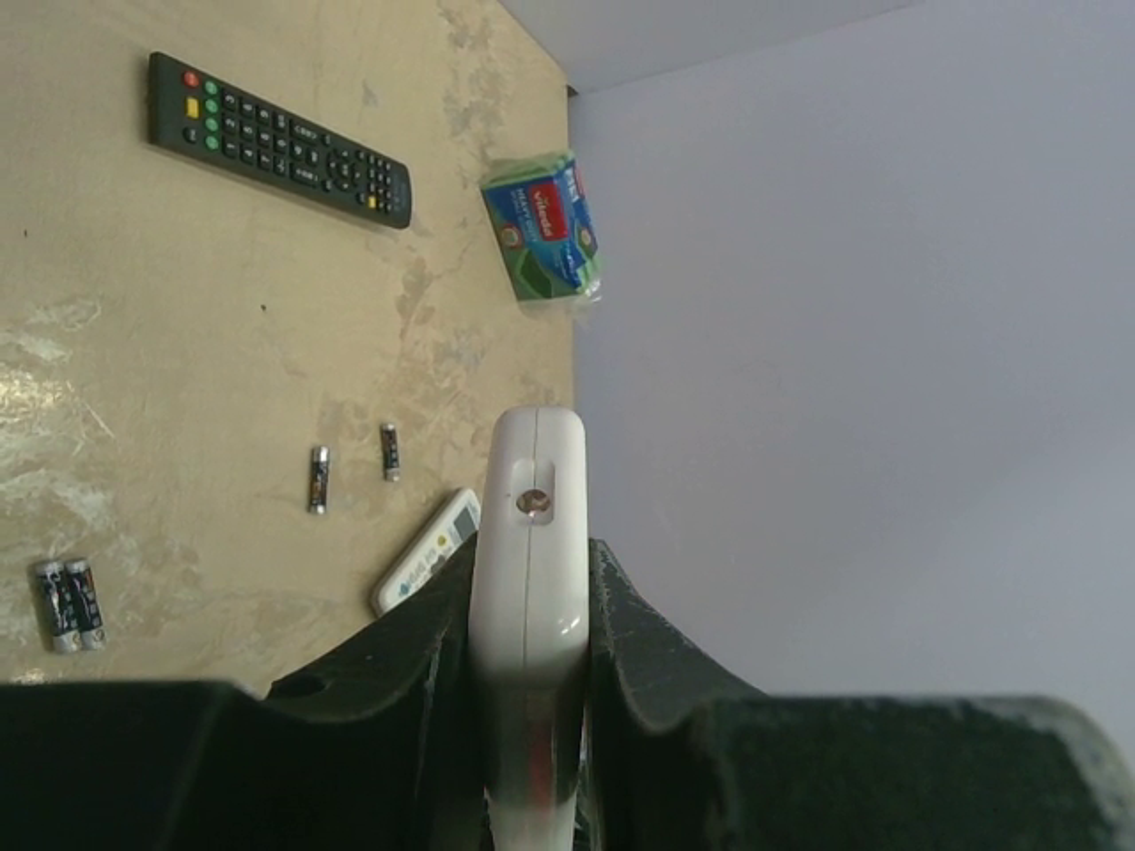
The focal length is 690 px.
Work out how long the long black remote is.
around 0.179 m
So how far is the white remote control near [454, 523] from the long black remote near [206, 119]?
around 0.317 m
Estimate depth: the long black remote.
around 0.363 m
